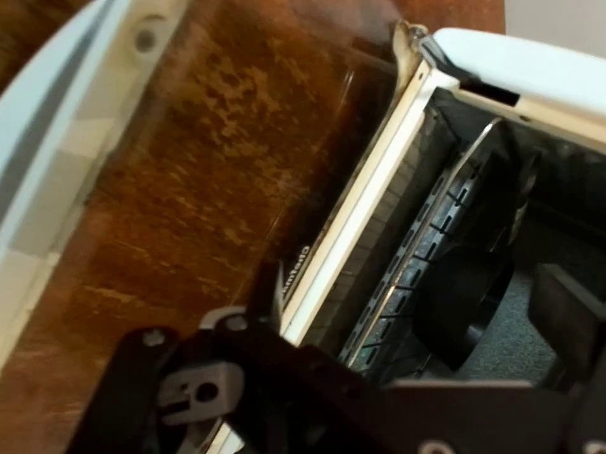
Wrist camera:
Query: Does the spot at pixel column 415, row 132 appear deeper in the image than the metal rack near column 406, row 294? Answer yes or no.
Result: No
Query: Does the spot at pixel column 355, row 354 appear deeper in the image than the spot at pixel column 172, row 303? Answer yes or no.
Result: Yes
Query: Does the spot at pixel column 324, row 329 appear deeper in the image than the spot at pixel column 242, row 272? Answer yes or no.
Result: Yes
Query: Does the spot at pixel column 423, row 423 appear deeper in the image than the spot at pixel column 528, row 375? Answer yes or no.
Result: No
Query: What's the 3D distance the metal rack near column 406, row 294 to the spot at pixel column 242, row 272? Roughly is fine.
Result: About 142 millimeters
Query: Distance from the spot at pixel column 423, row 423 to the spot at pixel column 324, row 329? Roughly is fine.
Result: About 253 millimeters
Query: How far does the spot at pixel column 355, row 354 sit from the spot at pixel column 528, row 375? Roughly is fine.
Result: About 173 millimeters
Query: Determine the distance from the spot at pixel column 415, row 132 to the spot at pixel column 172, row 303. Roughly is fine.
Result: About 158 millimeters
